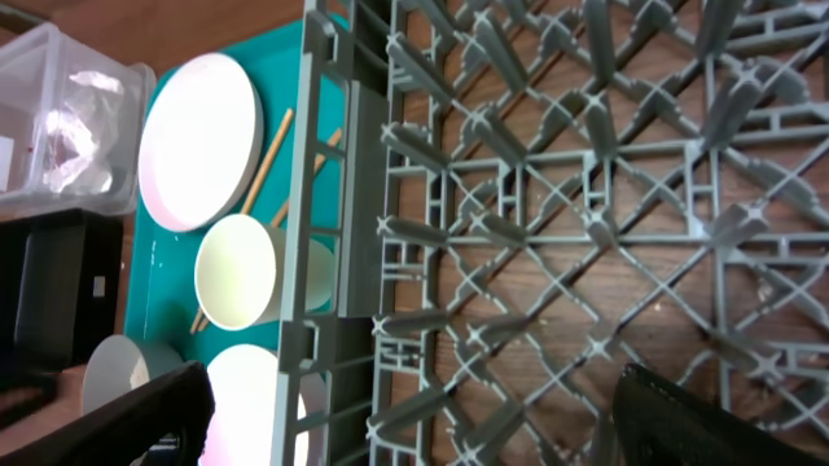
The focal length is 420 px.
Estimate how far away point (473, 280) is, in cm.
26.3
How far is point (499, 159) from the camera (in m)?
0.28
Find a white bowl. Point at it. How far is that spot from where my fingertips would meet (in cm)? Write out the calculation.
Where the fingertips would meet: at (409, 385), depth ≈ 9.5 cm
White bowl: at (200, 150), depth ≈ 45.1 cm
Ahead = object depth − fingertip depth = 45.1 − 9.5 = 35.6 cm
Right of the fingertips ≈ -22.7 cm
Down from the fingertips ≈ -12.2 cm
Total distance = √(ahead² + right² + down²) = √(35.6² + (-22.7)² + (-12.2)²) = 43.9 cm
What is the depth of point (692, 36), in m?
0.24
